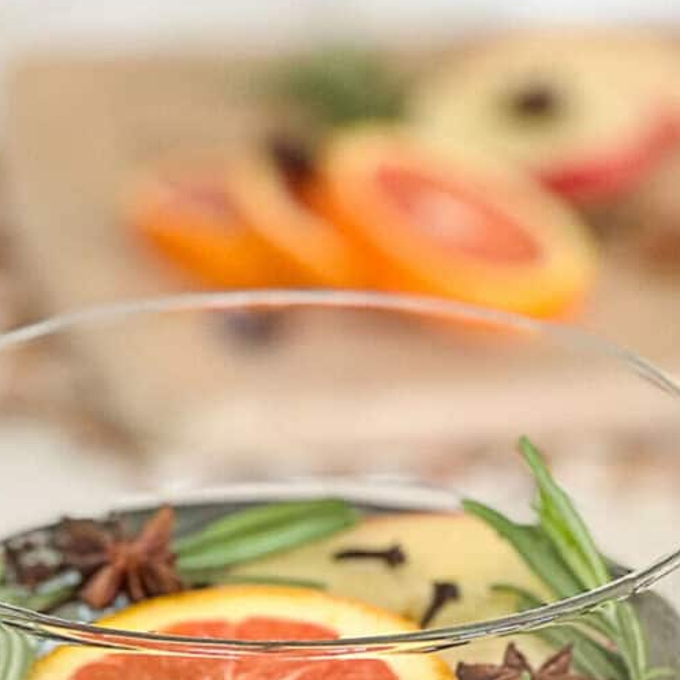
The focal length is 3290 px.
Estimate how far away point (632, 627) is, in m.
0.567
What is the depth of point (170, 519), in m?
0.624
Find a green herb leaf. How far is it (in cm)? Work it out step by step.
Location: (261, 533)
Endpoints: (176, 556), (354, 510)
Apparent size = sqrt((354 - 176)^2 + (556 - 510)^2) = 184 px
Physical size ≈ 3.5 cm
Depth = focal length * physical size / apparent size = 3290 * 3.5 / 184 = 62.6 cm
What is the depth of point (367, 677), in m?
0.528
